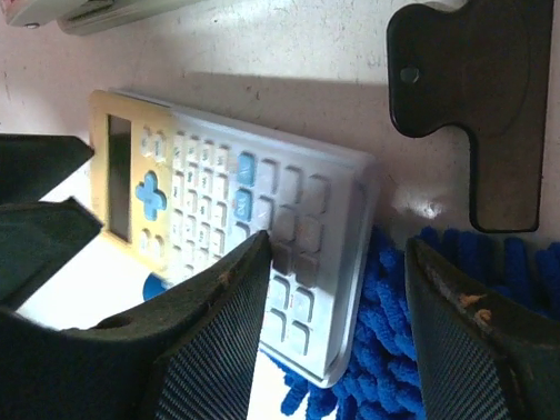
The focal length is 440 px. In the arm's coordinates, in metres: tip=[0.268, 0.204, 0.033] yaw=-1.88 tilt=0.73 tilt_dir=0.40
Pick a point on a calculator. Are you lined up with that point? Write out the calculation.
Calculator: pixel (189, 182)
Going straight down, the gripper lands at: (337, 245)
Gap right in the picture: about -0.066 m
Gap up in the picture: about 0.012 m
Picture right, in the arm's axes = (cos(yaw), sin(yaw)) = (cos(-1.88), sin(-1.88)) = (-0.304, -0.953)
Picture up, in the arm's axes = (-sin(yaw), cos(yaw)) = (0.953, -0.304)
Move = gap right * picture right + gap up * picture up = -0.066 * (-0.304, -0.953) + 0.012 * (0.953, -0.304) = (0.032, 0.059) m
New position = tip + move = (0.268, 0.204) + (0.032, 0.059) = (0.300, 0.263) m
Distance to move = sqrt(0.032^2 + 0.059^2) = 0.067 m
Lined up (within 0.02 m)? 0.067 >= 0.02, so no
